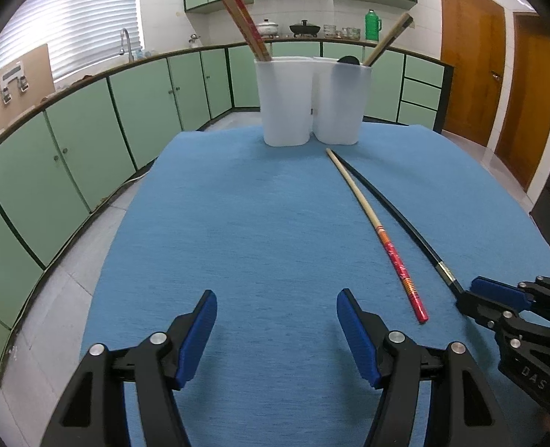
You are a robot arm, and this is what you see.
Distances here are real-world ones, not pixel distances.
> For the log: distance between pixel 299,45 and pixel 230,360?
221.0 cm
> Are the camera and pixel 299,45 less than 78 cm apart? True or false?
false
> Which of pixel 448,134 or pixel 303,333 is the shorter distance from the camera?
pixel 303,333
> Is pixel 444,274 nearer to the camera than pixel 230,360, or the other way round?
pixel 230,360
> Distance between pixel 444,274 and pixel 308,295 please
11.2 cm
